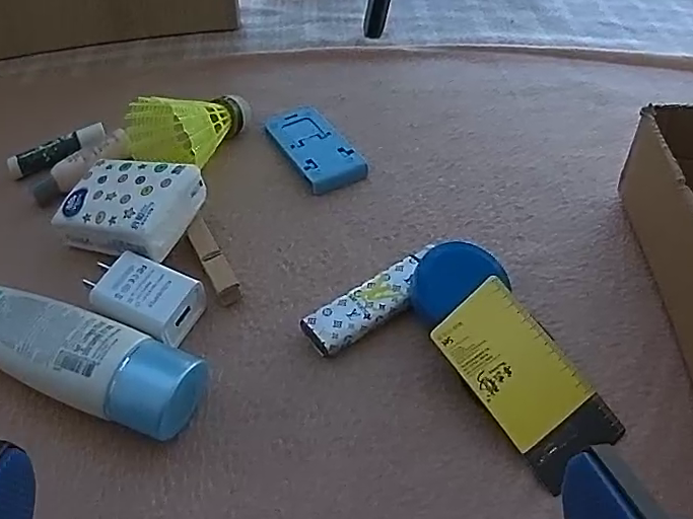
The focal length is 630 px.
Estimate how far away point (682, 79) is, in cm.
42.5
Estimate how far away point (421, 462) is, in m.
0.253
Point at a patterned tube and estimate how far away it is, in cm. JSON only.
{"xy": [360, 318], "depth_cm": 29.2}
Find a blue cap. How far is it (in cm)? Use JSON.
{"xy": [158, 390], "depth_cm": 25.4}
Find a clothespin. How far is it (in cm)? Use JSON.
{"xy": [215, 263], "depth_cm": 31.9}
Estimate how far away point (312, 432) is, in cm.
26.7
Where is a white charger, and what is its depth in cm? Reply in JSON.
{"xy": [149, 298], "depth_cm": 29.3}
